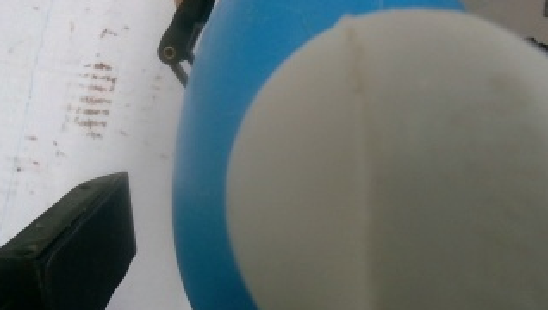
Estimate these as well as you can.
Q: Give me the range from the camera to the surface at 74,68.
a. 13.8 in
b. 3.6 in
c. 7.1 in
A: a.
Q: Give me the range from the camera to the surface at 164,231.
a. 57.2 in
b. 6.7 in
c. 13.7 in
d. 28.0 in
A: c.
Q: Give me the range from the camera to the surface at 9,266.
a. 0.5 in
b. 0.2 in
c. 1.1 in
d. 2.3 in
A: d.
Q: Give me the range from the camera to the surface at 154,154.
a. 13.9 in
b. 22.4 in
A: a.
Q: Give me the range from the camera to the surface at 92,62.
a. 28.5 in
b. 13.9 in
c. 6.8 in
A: b.
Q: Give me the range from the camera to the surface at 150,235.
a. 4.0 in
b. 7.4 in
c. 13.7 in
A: c.
